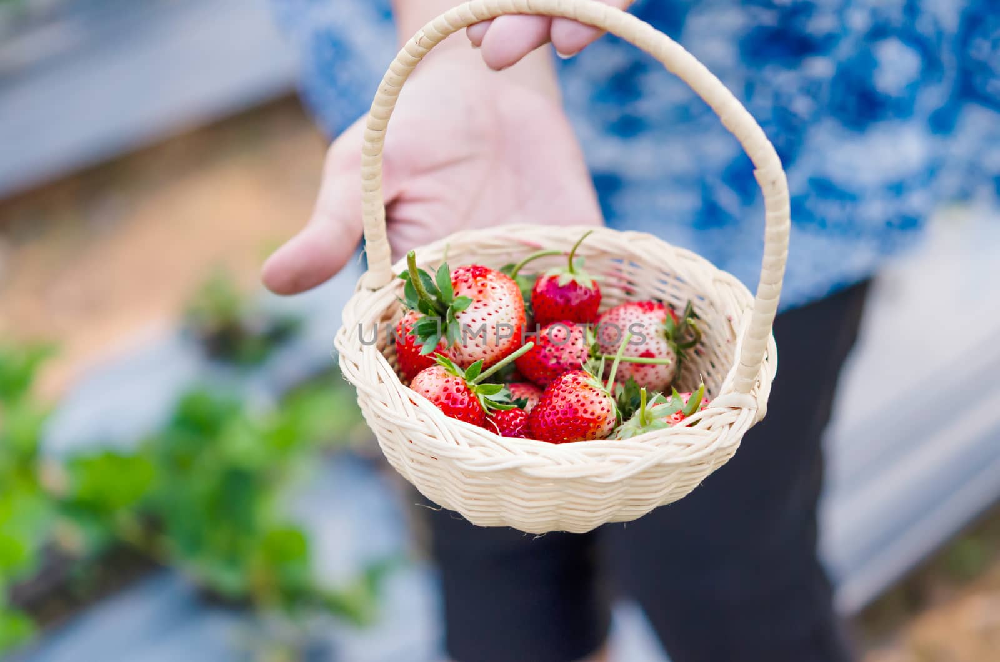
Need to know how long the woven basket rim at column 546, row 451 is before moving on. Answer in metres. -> Approximately 0.165 metres
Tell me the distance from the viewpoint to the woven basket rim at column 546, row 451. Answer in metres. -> Approximately 0.470 metres
